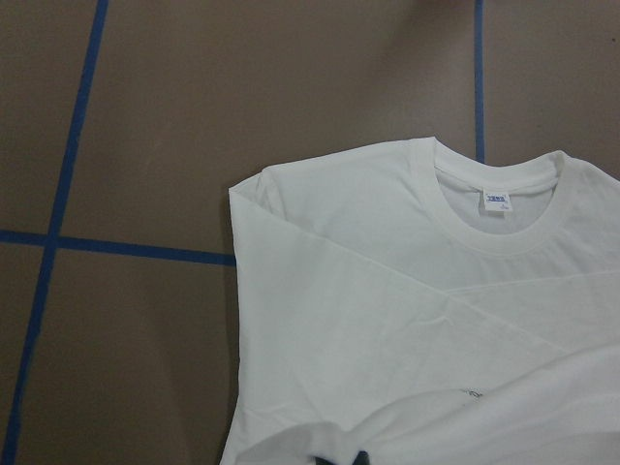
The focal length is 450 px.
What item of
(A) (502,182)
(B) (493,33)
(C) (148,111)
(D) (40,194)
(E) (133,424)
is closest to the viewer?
(E) (133,424)

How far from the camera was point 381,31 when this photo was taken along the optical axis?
1.560ft

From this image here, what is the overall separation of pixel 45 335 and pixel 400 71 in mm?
410

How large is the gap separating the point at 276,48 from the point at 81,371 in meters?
0.343

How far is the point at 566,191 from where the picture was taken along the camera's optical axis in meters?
0.469

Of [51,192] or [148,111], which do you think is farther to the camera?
[148,111]

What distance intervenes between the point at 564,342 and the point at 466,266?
11.7 cm

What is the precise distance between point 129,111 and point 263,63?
136mm

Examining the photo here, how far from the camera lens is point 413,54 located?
47.6cm

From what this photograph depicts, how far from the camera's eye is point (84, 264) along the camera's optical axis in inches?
14.82

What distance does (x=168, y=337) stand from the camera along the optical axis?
0.375 meters

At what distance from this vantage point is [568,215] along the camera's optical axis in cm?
46.2

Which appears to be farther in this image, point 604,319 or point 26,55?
point 604,319

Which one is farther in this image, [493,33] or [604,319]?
[493,33]

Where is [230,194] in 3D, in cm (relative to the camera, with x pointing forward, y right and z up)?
(40.7, -7.3, 3.7)

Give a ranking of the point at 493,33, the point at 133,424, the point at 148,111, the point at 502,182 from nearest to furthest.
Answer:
1. the point at 133,424
2. the point at 148,111
3. the point at 502,182
4. the point at 493,33

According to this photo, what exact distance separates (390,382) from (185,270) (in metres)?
0.202

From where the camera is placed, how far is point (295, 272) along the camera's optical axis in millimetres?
398

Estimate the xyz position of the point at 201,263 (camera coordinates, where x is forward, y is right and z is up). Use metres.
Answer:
(0.393, -0.095, -0.025)

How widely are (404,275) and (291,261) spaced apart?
0.106m

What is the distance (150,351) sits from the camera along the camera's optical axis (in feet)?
1.216

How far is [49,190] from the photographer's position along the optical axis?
1.263ft

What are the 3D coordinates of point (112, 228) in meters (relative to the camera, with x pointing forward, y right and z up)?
(0.387, -0.170, 0.006)
